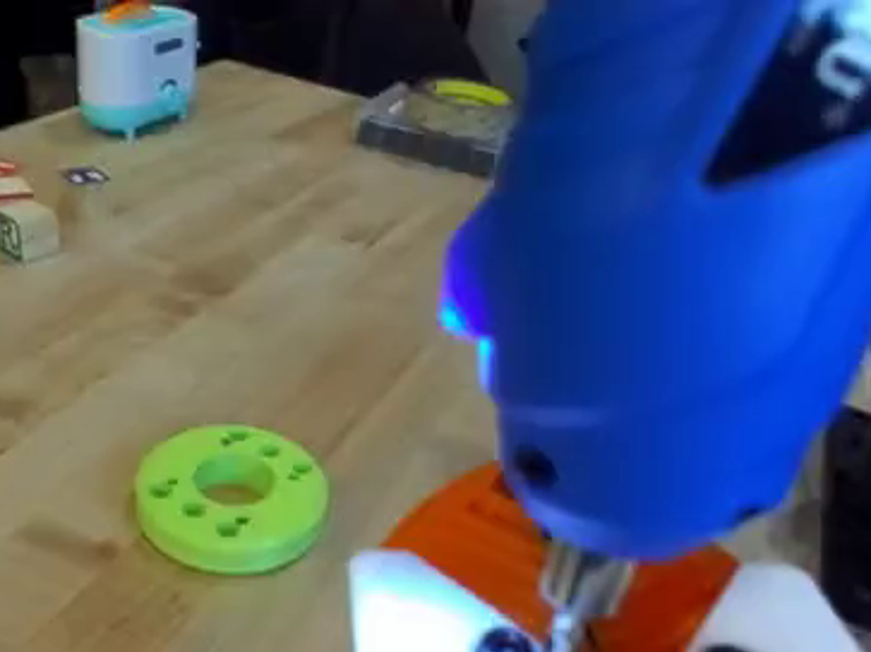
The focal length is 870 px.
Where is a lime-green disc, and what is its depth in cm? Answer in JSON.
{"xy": [233, 499], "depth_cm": 41.9}
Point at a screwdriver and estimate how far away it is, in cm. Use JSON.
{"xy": [682, 264], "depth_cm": 8.8}
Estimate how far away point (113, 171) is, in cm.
73.5
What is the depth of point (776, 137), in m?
0.081
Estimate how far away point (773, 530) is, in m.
0.451
